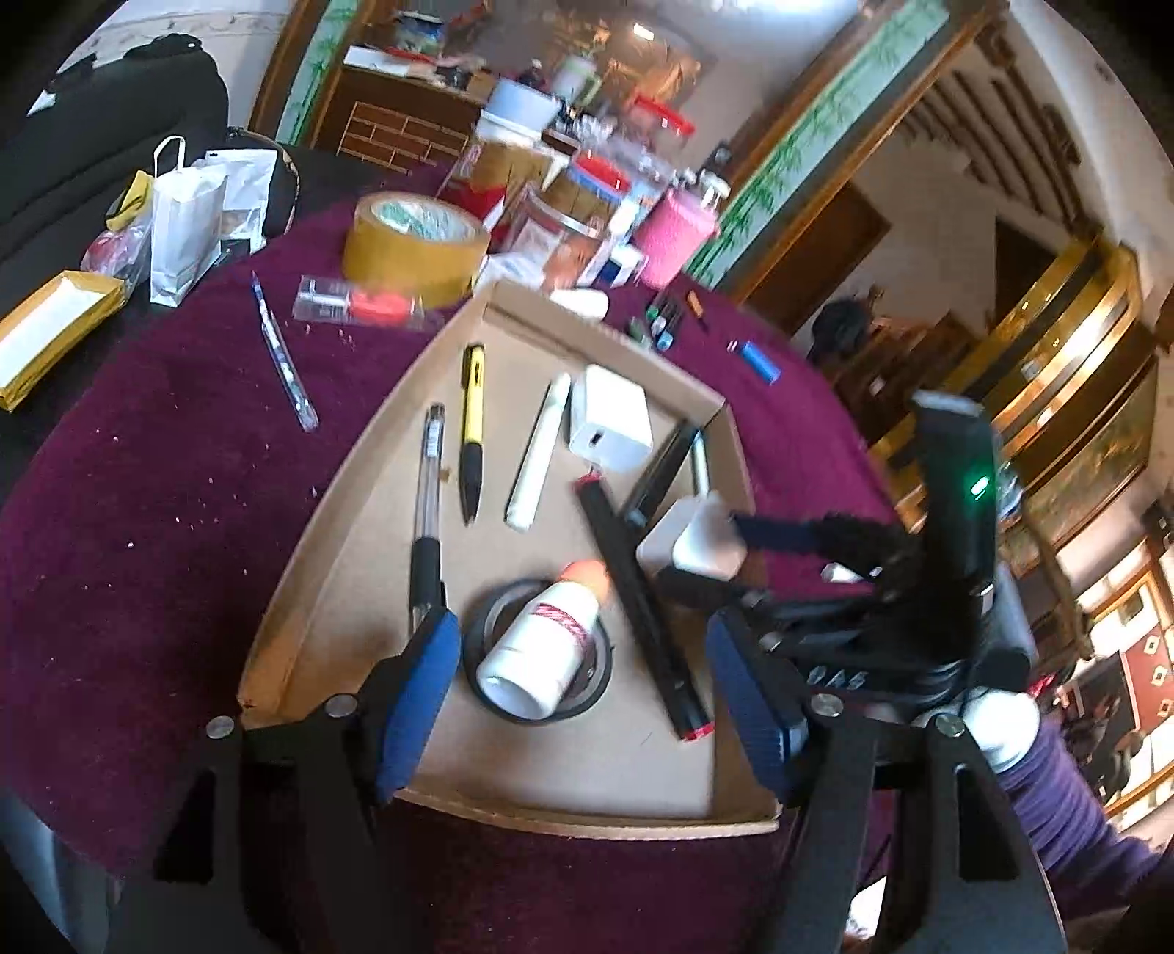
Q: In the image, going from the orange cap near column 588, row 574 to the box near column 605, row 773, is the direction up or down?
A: Down
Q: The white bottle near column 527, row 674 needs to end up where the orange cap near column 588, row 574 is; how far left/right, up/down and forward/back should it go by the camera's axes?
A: Right by 1.9 cm, up by 2.3 cm and forward by 4.3 cm
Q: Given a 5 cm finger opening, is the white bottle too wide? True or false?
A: False
